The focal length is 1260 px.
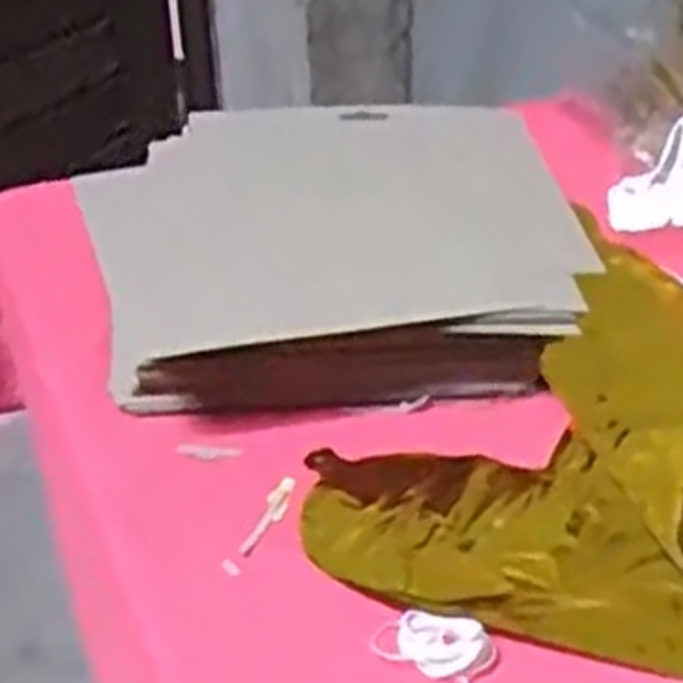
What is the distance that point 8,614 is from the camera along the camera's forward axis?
1.462 meters

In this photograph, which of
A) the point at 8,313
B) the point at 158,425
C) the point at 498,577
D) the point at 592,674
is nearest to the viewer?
the point at 592,674

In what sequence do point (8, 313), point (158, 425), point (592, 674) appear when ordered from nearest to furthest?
point (592, 674) < point (158, 425) < point (8, 313)

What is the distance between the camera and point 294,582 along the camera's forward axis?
0.499 meters

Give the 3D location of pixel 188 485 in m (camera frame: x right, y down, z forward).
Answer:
(-0.066, 0.062, 0.540)

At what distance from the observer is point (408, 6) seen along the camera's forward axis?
4.701 ft

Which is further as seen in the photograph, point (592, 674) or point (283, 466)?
point (283, 466)

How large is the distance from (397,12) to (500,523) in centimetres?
99.6

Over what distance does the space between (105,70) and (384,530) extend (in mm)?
1418

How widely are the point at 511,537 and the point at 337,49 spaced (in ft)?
3.264

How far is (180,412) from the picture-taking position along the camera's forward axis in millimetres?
582

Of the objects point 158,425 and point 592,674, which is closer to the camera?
point 592,674

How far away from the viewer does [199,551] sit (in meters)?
0.503

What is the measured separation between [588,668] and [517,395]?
0.167 meters

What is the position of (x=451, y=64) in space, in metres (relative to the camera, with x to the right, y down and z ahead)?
(0.131, -0.325, 1.488)

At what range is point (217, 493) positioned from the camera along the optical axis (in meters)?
0.536

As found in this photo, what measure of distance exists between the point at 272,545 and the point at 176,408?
0.100 m

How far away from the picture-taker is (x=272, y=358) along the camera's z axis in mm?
555

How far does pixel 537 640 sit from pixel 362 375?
6.10 inches

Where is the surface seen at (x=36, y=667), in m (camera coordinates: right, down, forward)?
(-0.349, 0.373, 1.441)

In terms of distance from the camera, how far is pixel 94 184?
64.5 centimetres

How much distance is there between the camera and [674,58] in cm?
74.2

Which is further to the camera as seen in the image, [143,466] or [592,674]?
[143,466]
